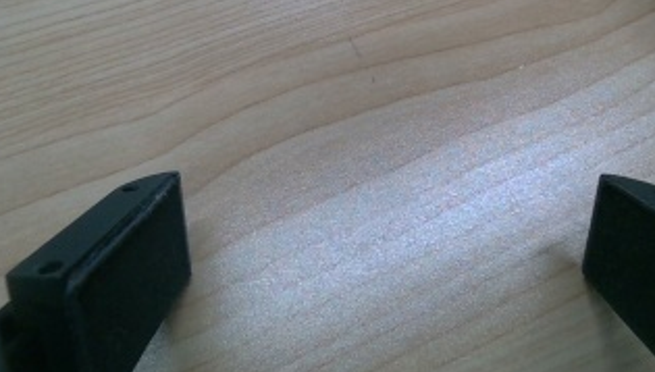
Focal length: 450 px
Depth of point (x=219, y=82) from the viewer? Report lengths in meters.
0.123 meters
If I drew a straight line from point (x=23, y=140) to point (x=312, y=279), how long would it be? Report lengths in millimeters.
83 millimeters
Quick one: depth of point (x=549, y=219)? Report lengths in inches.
4.0 inches
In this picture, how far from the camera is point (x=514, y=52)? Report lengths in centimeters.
12.4 centimeters
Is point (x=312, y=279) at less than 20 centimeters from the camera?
yes
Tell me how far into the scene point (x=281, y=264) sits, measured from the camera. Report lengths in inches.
4.0 inches
